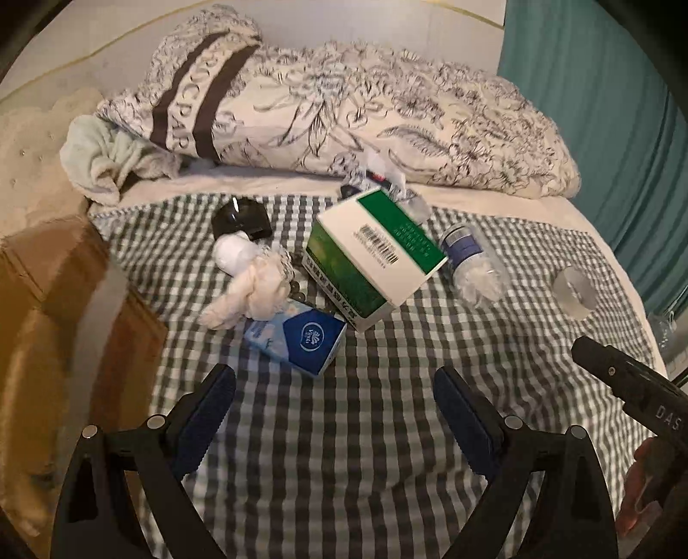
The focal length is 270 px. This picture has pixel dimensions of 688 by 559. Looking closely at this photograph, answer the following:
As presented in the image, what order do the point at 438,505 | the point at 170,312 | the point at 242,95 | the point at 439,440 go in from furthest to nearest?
the point at 242,95 > the point at 170,312 > the point at 439,440 > the point at 438,505

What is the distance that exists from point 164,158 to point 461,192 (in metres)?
0.595

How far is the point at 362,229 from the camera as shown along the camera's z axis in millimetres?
195

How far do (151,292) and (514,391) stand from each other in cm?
41.0

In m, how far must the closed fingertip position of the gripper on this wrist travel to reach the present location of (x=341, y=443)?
0.090

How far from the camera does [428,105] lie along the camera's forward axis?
14.58 inches

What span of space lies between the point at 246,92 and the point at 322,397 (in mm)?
434

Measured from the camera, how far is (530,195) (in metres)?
0.453

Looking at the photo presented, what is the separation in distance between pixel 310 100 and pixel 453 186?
0.307 m

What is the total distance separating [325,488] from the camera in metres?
0.154

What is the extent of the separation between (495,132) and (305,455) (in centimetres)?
62.1

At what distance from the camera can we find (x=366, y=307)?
0.207 meters

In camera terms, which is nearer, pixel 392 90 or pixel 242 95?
pixel 242 95

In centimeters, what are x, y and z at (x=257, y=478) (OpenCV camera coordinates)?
(-5.6, 13.5, 15.4)

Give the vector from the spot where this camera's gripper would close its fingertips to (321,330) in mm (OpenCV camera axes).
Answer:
(-10, -6, 83)

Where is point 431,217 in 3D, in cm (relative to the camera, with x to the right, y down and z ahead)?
(14.6, -11.6, 36.8)

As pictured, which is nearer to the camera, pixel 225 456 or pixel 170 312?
pixel 225 456

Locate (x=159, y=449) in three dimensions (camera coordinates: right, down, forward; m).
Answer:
(-0.050, 0.044, 0.054)

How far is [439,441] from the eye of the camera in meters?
0.176

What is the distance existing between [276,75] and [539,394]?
0.558m

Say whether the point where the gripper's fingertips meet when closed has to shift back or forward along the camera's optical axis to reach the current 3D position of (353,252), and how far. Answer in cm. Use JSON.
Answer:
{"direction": "forward", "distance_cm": 5.7}

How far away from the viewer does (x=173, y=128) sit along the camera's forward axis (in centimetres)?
31.3

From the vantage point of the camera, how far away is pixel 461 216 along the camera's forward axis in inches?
14.90

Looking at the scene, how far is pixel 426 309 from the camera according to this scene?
264 millimetres

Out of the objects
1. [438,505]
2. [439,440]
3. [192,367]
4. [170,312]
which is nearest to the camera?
[438,505]

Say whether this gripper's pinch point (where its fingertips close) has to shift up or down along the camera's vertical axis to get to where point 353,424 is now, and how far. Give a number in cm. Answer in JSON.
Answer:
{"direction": "down", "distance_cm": 6.5}

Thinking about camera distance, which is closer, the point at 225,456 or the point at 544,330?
the point at 225,456
